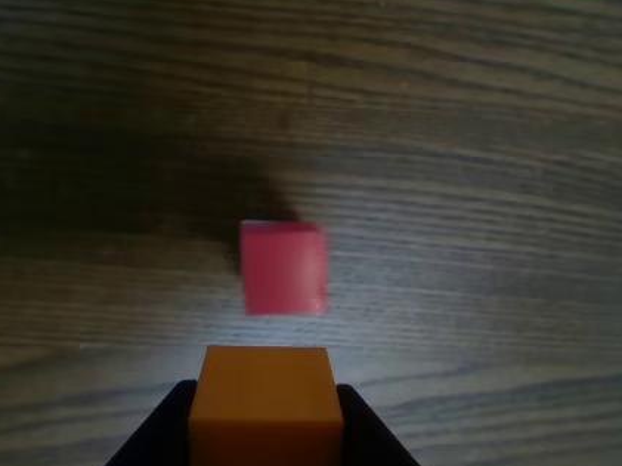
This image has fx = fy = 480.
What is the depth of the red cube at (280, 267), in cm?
15.6
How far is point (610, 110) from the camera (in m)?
0.200
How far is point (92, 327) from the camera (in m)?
0.196
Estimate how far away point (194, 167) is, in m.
0.190
